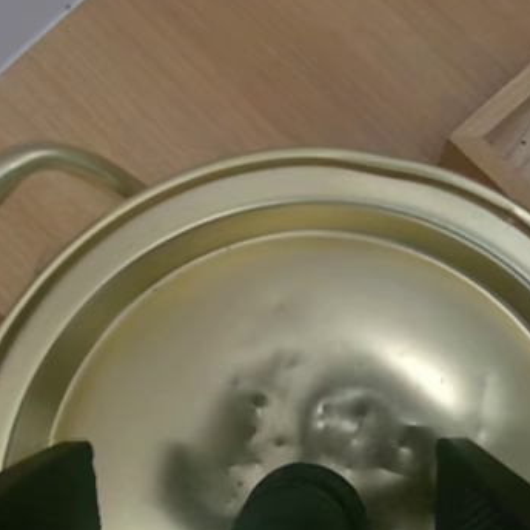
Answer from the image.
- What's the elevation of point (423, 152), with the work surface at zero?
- Point (423, 152) is 0.0 cm above the work surface.
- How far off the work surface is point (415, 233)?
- Measured up from the work surface, point (415, 233) is at 7.5 cm.
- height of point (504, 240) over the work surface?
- Relative to the work surface, the height of point (504, 240) is 7.6 cm.
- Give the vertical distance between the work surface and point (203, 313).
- Point (203, 313) is 7.5 cm above the work surface.
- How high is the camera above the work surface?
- The camera is 21.3 cm above the work surface.
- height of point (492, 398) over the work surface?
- Measured up from the work surface, point (492, 398) is at 7.5 cm.
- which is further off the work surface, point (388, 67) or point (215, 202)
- Of point (388, 67) and point (215, 202), point (215, 202) is higher.
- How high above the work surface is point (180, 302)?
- Point (180, 302) is 7.5 cm above the work surface.
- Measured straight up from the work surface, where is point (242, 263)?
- Measured up from the work surface, point (242, 263) is at 7.4 cm.
